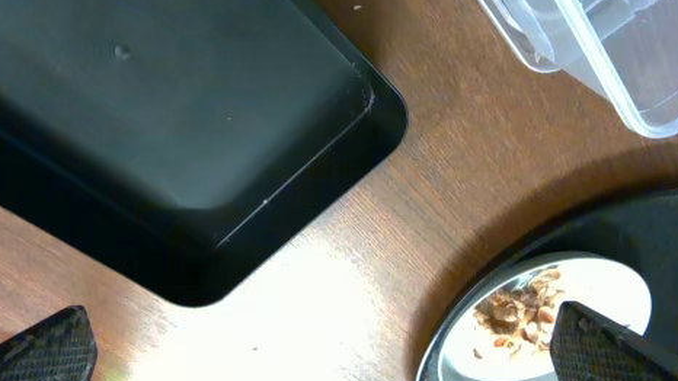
In which direction and by how much should the end effector translate sideways to align with the black tray at pixel (111, 71)? Left 12.1 centimetres.
Guess how far the black tray at pixel (111, 71) is from the lens. About 26.4 centimetres.
